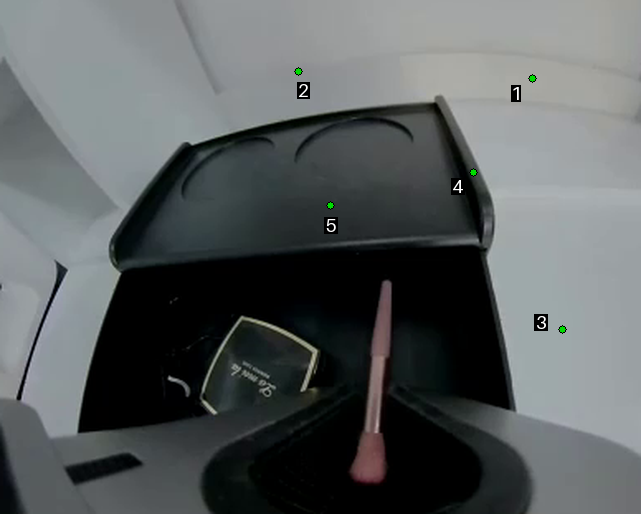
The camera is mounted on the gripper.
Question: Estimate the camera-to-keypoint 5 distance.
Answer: Keypoint 5 sits about 5.3 in away.

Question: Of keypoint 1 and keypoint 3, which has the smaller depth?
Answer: I'd say keypoint 3.

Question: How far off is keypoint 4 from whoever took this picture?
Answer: Keypoint 4 sits about 4.1 in away.

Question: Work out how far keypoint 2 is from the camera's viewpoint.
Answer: 12.0 in or so.

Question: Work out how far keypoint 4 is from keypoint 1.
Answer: ~12.7 in

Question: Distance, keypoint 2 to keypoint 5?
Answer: ~11.2 in

